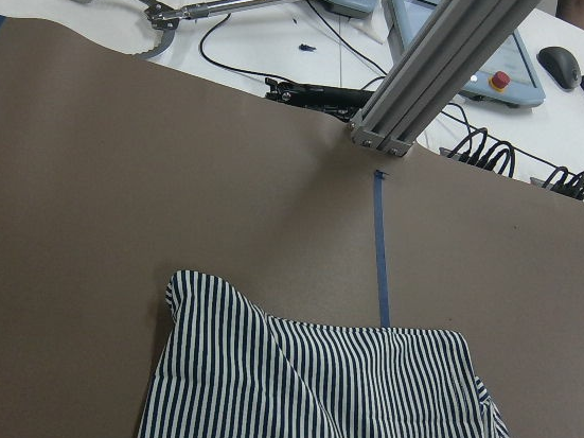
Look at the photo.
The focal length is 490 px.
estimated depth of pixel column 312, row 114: 55.5 centimetres
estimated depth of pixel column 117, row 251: 39.1 centimetres
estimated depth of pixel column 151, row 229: 41.2 centimetres
